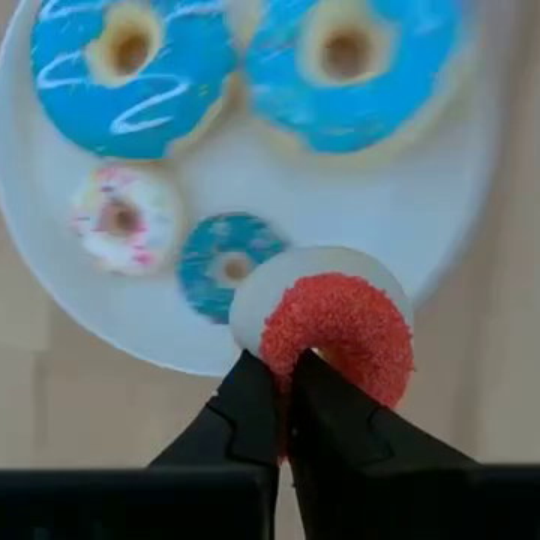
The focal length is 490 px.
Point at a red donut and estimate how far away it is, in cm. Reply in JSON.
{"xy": [341, 333], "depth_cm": 9.8}
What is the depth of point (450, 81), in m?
0.19
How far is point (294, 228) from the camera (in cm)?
21.7
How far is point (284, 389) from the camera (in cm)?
8.9
